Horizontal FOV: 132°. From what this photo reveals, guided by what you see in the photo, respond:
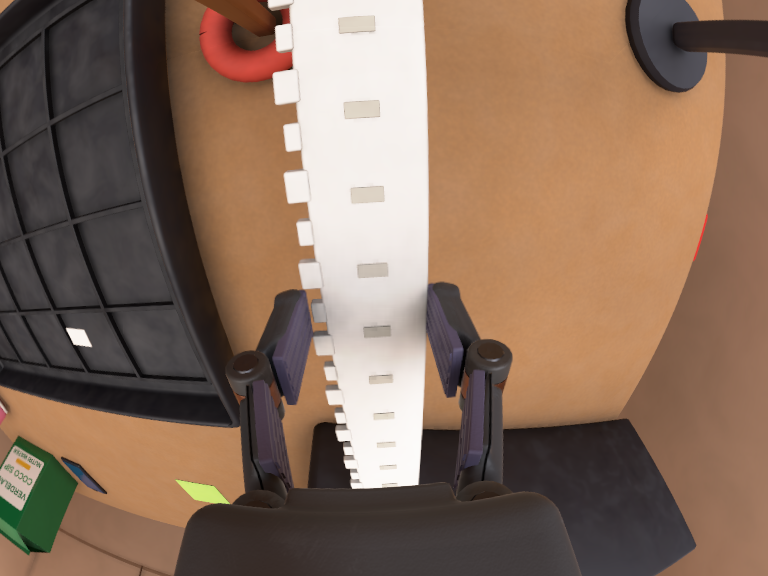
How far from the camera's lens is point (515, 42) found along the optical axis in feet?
0.674

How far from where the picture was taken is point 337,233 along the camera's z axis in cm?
12.4

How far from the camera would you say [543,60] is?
212 mm

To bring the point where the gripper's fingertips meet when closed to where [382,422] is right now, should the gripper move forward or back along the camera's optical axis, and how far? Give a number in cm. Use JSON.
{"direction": "forward", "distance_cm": 4.7}

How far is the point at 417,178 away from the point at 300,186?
4.2 cm

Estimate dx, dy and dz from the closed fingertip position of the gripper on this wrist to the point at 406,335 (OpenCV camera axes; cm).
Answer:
(1.7, 0.6, 1.5)

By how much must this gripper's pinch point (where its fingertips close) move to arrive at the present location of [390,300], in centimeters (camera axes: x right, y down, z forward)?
(0.9, -1.1, 0.5)

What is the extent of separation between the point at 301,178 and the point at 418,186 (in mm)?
42

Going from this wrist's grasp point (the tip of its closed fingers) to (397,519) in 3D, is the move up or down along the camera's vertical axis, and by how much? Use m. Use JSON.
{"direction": "down", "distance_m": 0.023}

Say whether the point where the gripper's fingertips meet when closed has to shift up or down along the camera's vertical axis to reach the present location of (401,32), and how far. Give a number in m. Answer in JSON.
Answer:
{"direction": "up", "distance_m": 0.100}

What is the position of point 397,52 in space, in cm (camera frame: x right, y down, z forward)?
(0.4, -7.8, 9.1)

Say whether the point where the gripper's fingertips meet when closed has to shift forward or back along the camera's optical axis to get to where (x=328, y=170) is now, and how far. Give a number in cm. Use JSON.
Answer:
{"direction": "back", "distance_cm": 2.4}

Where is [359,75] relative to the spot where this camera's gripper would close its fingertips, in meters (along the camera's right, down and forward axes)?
(-0.002, -0.086, -0.040)

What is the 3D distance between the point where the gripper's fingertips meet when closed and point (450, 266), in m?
0.190

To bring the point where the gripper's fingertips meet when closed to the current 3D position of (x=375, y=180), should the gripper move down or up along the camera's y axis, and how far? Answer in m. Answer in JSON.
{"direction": "up", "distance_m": 0.054}

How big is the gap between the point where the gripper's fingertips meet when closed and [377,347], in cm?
2.1

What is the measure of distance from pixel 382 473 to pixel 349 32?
253 mm

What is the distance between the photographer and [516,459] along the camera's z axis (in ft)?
1.307

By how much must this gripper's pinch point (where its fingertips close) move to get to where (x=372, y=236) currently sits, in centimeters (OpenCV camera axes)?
(0.2, -3.5, -1.0)

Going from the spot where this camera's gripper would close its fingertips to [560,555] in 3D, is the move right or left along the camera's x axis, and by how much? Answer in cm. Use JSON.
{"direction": "right", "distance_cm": 3.5}
